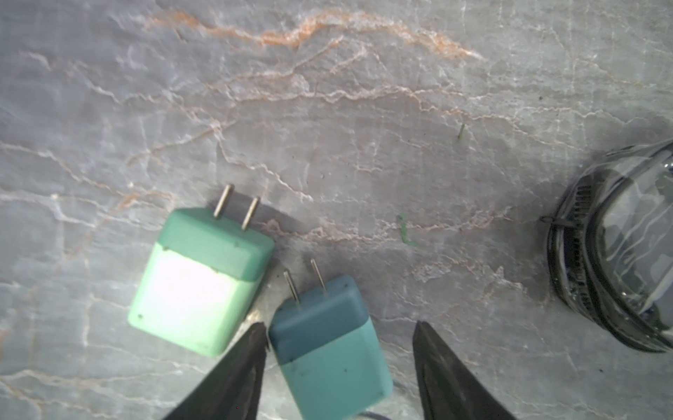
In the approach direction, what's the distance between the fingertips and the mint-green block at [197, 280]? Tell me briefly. The mint-green block at [197, 280]: 0.7 cm.
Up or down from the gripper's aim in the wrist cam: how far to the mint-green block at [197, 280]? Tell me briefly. The mint-green block at [197, 280] is 2.2 cm up.
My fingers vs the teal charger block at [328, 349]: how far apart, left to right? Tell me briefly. Should be 0.4 cm to the left.
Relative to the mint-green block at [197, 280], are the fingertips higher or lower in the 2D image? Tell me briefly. The fingertips are lower in the 2D image.
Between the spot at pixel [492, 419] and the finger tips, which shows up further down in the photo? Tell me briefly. The spot at pixel [492, 419] is further down in the photo.
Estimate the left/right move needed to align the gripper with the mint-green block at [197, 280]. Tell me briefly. 5.6 cm to the left.
